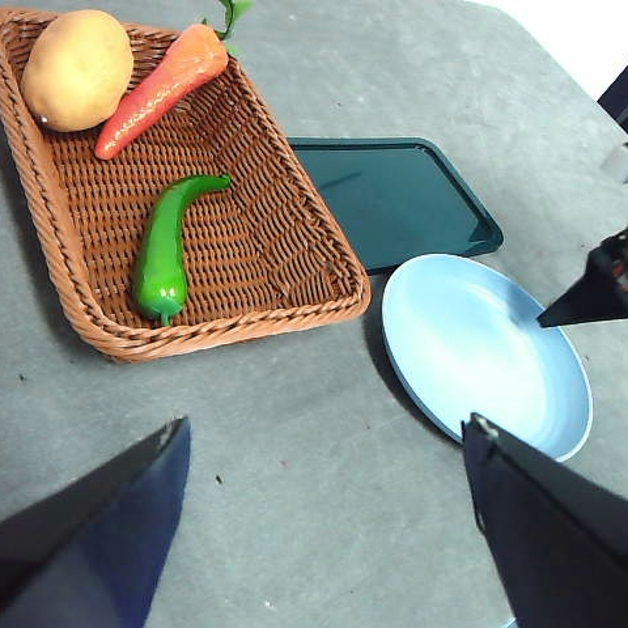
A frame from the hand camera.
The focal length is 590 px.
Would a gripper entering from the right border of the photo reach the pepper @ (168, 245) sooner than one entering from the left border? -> no
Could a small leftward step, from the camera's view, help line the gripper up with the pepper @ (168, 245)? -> yes
